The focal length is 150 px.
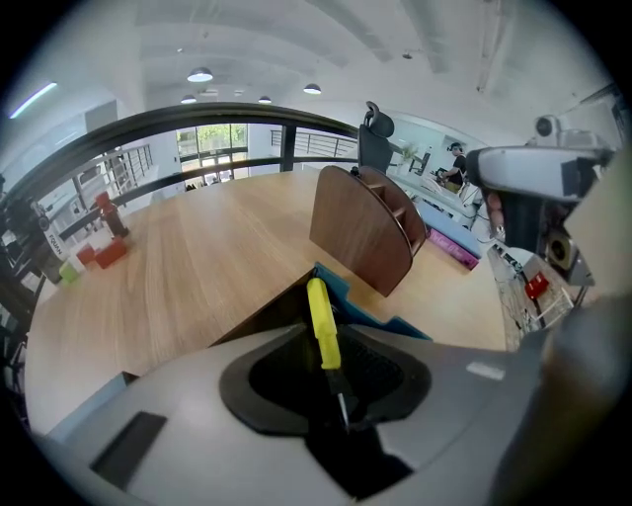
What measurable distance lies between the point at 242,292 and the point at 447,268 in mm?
379

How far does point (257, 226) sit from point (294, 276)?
5.14 inches

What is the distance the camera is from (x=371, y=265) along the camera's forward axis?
18.5 centimetres

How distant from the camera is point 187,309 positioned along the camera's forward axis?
13.0 cm

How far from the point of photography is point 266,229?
256 mm

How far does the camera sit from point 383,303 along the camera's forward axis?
18.0cm

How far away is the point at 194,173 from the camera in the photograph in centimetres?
41.2

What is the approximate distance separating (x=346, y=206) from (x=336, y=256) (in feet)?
0.257

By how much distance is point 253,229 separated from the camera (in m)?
0.251

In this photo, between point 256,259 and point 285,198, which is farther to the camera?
point 285,198

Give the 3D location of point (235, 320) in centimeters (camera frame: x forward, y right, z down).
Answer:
(13.7, -8.6, 7.2)

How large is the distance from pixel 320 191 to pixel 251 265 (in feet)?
0.456

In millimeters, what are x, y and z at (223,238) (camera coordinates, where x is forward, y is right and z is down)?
(222, -156, -22)

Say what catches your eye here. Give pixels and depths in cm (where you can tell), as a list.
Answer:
- container [363,229]: 17.3 cm
- screwdriver [324,323]

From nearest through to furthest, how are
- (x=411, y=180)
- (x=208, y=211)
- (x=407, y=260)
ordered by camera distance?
(x=407, y=260), (x=208, y=211), (x=411, y=180)

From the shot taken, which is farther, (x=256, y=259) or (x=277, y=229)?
(x=277, y=229)

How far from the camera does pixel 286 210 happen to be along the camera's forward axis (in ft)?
1.049

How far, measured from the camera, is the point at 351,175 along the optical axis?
15.6 cm
